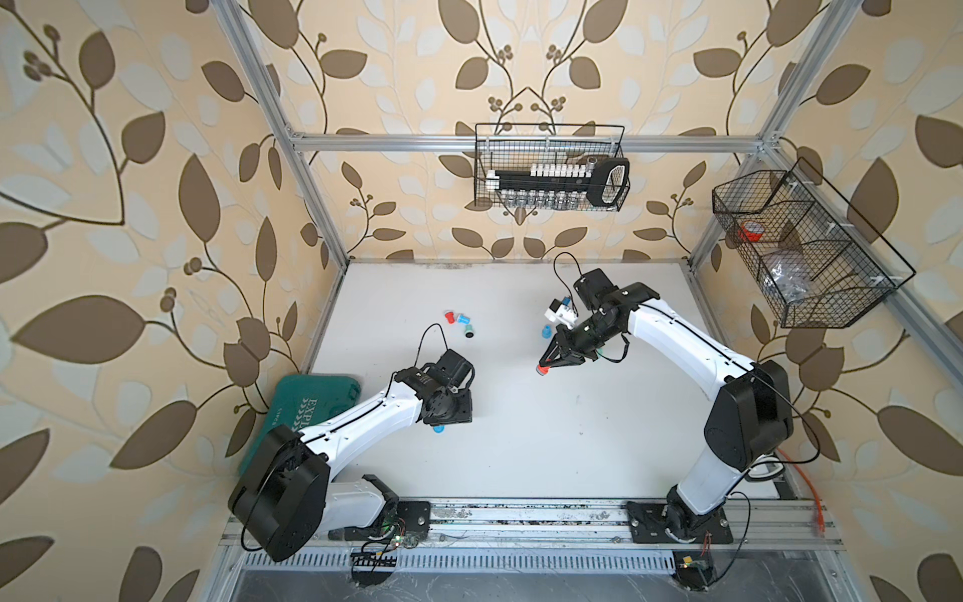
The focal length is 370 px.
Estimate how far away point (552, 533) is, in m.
0.747
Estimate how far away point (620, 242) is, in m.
1.201
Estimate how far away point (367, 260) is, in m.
1.251
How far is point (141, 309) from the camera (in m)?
0.562
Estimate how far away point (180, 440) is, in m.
0.646
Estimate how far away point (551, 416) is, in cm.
91.3
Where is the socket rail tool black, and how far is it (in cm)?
(606, 180), 84.5 cm
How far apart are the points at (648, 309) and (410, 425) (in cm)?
42.2
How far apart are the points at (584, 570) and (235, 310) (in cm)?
87.4
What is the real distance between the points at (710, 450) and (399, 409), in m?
0.450
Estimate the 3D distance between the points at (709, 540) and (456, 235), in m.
0.990
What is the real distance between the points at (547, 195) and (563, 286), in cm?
22.8
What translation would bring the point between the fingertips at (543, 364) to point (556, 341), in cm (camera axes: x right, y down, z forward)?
2.2, -5.5, -3.4
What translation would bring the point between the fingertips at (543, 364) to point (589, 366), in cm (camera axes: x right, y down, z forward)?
9.2, -0.1, -2.9
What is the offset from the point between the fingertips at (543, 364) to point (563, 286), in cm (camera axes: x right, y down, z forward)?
4.5, -17.2, 1.4
